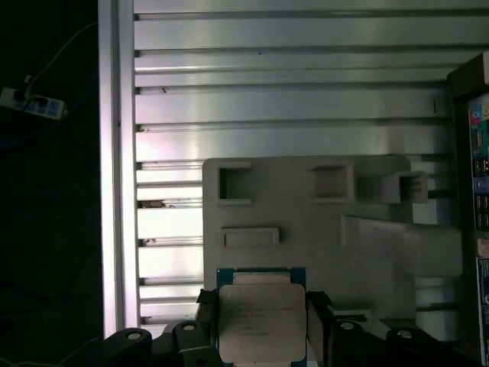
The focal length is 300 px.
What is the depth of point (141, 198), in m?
0.313
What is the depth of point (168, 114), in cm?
31.5
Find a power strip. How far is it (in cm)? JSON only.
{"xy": [55, 110], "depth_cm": 110.2}
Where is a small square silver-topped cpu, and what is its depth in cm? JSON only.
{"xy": [262, 316], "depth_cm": 14.1}
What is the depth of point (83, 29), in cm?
114.6
